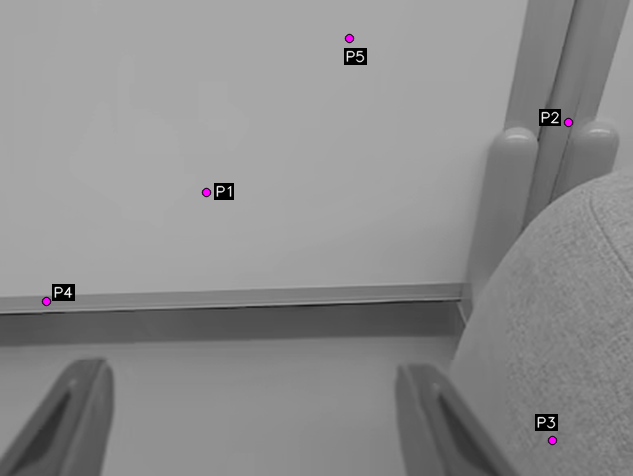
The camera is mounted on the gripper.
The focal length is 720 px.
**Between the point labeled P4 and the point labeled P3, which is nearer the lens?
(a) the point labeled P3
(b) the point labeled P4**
(a)

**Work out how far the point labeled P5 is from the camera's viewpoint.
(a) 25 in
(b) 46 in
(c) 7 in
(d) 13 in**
(a)

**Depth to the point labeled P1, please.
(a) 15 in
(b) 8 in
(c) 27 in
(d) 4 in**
(c)

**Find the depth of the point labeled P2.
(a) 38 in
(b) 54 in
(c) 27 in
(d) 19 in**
(c)

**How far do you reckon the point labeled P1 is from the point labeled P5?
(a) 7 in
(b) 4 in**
(a)

